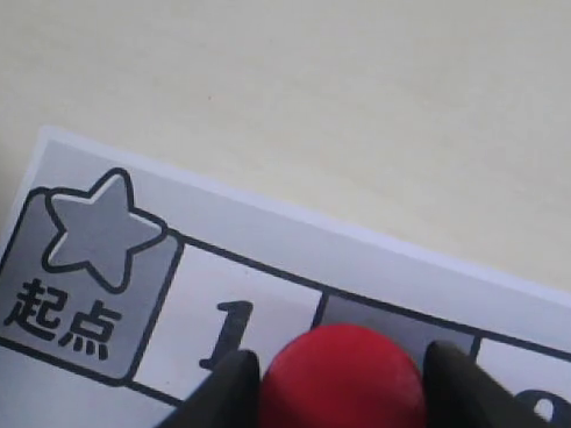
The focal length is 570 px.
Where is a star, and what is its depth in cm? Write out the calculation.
Position in the image: (101, 226)
Opposite edges: (47, 207), (156, 243)
Size in the image = sqrt((156 - 47)**2 + (243 - 207)**2) = 115 px
Real size ~ 3.7 cm
Distance = focal length * real size / size in the image = 570 * 3.7 / 115 = 18.3 cm
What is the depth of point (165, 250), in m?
0.176
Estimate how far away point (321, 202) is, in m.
0.174
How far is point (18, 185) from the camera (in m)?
0.183
